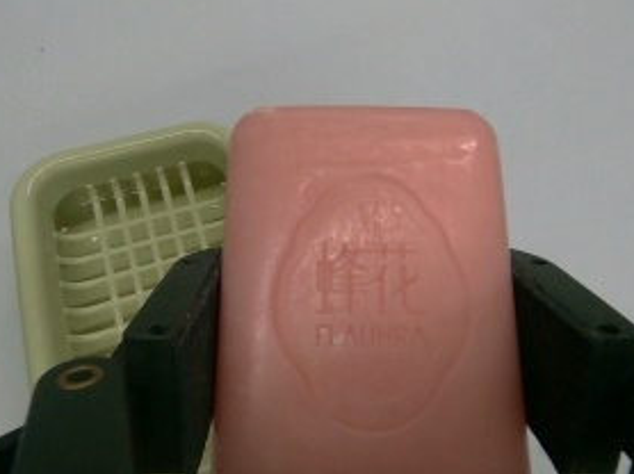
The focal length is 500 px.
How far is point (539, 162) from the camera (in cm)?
22.4
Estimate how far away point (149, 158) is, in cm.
18.3
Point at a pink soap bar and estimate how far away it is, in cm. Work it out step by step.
Pixel: (370, 431)
Edges: (222, 317), (511, 317)
Span in the image = 511 - 222 = 289 px
Real span ≈ 4.8 cm
Distance = focal length · real span / span in the image = 500 · 4.8 / 289 = 8.3 cm
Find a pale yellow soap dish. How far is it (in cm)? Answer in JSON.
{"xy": [119, 201], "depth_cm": 18.8}
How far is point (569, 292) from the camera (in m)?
0.079
